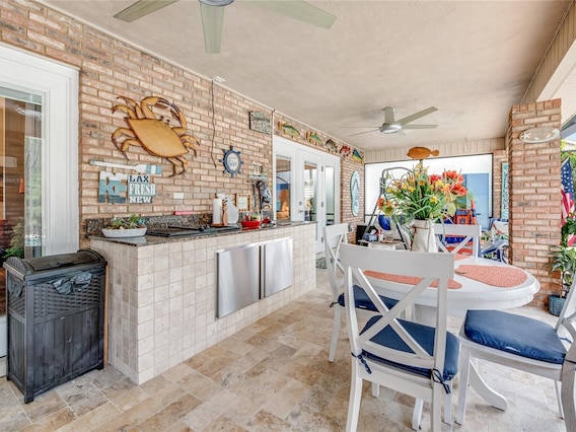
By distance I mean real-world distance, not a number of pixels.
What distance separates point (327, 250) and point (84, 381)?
73.4 inches

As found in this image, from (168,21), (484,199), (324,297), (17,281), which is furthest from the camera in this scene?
(484,199)

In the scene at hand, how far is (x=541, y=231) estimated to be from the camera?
3.04m

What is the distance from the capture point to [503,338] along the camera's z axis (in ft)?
4.35

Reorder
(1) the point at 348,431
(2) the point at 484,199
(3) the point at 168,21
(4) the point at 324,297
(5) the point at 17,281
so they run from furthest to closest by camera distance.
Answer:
(2) the point at 484,199, (4) the point at 324,297, (3) the point at 168,21, (5) the point at 17,281, (1) the point at 348,431

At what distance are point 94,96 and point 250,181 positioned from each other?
194 cm

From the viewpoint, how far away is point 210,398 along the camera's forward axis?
68.3 inches

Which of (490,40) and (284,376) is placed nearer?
(284,376)

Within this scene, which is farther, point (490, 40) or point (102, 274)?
point (490, 40)

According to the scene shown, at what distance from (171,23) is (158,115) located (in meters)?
0.81

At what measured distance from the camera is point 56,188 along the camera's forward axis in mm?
2226

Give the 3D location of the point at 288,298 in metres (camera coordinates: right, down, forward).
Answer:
(0.01, 0.96, 3.30)

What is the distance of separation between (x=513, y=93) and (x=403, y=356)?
4068 mm

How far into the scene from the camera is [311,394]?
67.7 inches

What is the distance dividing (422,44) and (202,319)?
3059 millimetres

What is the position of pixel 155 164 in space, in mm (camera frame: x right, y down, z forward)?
(-1249, -486, 2758)

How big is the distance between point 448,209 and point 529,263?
215 cm

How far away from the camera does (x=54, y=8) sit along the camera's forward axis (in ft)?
7.03

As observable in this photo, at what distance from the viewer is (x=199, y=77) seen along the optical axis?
3175mm

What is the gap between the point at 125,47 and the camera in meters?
2.55

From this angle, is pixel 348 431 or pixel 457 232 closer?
pixel 348 431

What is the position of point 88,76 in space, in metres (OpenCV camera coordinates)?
(-1.57, -1.10, 2.33)

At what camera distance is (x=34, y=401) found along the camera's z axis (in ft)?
5.67
